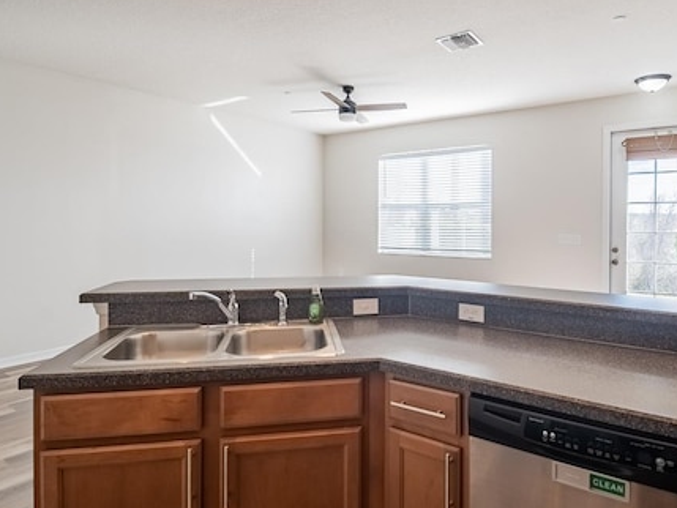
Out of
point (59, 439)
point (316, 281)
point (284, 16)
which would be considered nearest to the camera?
point (59, 439)

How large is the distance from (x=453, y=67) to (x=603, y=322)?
2.77 m

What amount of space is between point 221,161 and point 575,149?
414 cm

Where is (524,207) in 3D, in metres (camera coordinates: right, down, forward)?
(2.21, -0.55, 5.04)

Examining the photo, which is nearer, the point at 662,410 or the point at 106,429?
the point at 662,410

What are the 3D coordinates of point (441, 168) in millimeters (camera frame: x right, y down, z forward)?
(1390, -1162, 5784)

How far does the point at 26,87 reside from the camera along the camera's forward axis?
4063 millimetres

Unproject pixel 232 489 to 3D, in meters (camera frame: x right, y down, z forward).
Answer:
(-0.33, 0.76, 1.50)

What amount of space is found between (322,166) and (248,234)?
173 centimetres

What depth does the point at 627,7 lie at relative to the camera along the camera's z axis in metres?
2.52

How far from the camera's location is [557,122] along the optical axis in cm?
472

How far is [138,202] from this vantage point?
486 centimetres

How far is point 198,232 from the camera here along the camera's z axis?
5378 mm

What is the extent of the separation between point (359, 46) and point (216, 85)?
5.96 ft

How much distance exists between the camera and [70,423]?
1.43 m

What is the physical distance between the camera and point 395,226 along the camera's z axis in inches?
247

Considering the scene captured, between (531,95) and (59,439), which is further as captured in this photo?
(531,95)

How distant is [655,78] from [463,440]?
12.8 ft

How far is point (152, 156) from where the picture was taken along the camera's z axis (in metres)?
4.93

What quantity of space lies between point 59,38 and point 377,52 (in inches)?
95.0

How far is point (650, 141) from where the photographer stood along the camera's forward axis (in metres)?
4.19

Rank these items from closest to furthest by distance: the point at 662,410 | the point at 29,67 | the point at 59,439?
the point at 662,410
the point at 59,439
the point at 29,67
